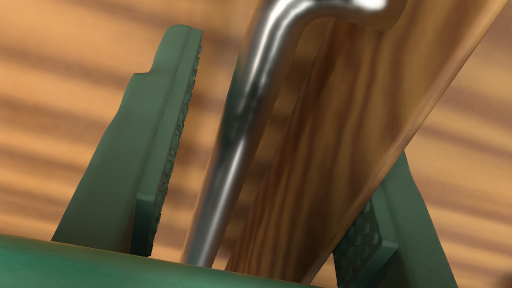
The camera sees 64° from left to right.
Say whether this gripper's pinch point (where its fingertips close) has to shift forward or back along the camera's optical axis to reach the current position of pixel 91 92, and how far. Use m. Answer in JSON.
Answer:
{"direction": "forward", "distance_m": 0.021}

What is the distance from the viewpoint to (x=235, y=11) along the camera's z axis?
14.1 cm

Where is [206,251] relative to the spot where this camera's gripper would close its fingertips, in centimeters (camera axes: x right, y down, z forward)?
(-1.8, 6.4, -1.1)

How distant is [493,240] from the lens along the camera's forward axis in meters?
0.202

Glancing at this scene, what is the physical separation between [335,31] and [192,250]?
8.3 cm

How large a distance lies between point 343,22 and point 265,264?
8.2 cm

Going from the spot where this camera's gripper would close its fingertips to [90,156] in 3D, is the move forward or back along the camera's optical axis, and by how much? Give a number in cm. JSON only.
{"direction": "forward", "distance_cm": 4.4}

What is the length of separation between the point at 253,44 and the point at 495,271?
206mm

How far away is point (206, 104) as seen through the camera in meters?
0.166

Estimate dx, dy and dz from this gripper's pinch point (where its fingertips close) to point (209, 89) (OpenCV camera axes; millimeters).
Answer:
(-21, 8, 18)

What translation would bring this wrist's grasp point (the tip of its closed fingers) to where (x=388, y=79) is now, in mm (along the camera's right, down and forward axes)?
(23, 17, -64)

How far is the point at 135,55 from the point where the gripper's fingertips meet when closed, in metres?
0.049

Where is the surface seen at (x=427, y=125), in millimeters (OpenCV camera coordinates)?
(66, -7, 157)

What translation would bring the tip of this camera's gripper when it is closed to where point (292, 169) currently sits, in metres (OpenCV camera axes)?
(0.010, 0.038, -0.011)

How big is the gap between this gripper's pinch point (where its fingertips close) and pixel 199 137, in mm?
51

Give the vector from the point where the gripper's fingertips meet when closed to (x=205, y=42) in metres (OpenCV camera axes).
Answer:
(-0.021, -0.008, 0.005)

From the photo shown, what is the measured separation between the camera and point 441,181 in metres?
0.176

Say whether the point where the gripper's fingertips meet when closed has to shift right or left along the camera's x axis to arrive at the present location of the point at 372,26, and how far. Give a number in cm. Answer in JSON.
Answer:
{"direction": "right", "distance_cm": 2.2}

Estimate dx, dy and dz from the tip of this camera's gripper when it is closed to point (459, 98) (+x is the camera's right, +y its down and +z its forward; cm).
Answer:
(7.2, 1.3, 0.5)

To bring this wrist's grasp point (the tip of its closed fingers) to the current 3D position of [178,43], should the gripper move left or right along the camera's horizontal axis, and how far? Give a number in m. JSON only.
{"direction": "left", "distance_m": 0.024}
